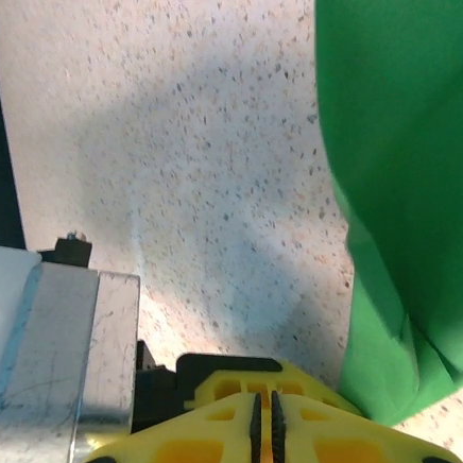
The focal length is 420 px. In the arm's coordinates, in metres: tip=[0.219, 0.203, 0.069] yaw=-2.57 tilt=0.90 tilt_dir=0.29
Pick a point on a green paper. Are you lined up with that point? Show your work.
Green paper: at (458, 105)
Where the gripper would land if lowered vertically: (408, 342)
Offset right in the picture ≈ 0.009 m
Offset up in the picture ≈ 0.068 m
Picture right, in the arm's axes = (cos(yaw), sin(yaw)) = (cos(-2.57), sin(-2.57)) = (-0.841, -0.541)
Picture up, in the arm's axes = (-sin(yaw), cos(yaw)) = (0.541, -0.841)
Move = offset right · picture right + offset up · picture up = 0.009 · (-0.841, -0.541) + 0.068 · (0.541, -0.841) = (0.029, -0.062) m
Target = tip + move = (0.219, 0.203) + (0.029, -0.062) = (0.248, 0.141) m
Distance to move = √(0.029² + (-0.062)²) = 0.068 m
Lined up (within 0.02 m)? 0.068 ≥ 0.02, so no
